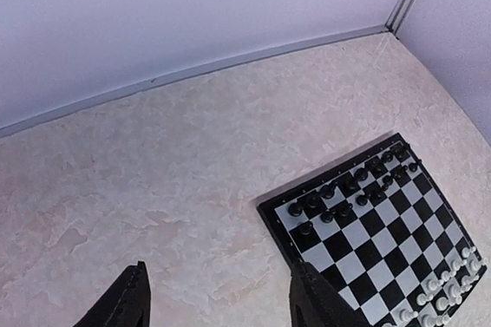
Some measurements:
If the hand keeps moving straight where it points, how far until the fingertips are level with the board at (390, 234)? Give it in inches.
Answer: 7.2
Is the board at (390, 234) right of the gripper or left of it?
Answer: right
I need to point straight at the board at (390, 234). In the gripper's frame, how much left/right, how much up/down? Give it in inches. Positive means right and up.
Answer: [9.1, -7.5]
